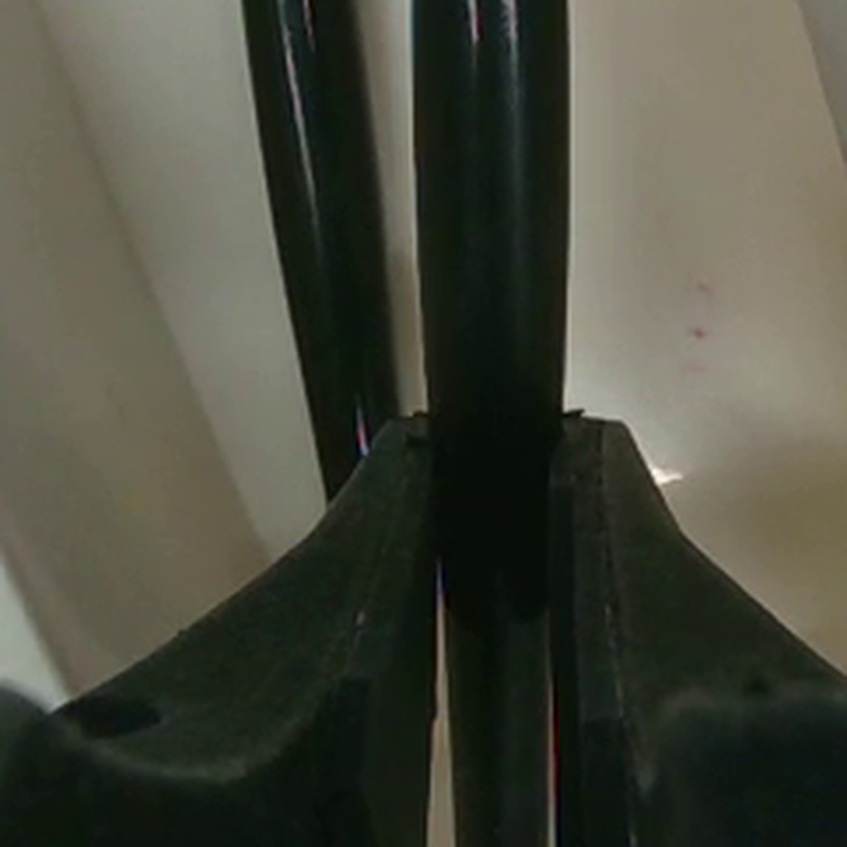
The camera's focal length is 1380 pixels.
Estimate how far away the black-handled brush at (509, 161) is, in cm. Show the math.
Physical span ≈ 1.4 cm
Edges: (417, 163), (568, 161)
Apparent span = √((568 - 417)² + (163 - 161)²) = 151 px
Distance from the camera = focal length · physical span / apparent span = 1380 · 1.4 / 151 = 12.8 cm
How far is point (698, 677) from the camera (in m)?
0.079
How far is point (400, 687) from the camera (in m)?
0.092
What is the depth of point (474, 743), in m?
0.142
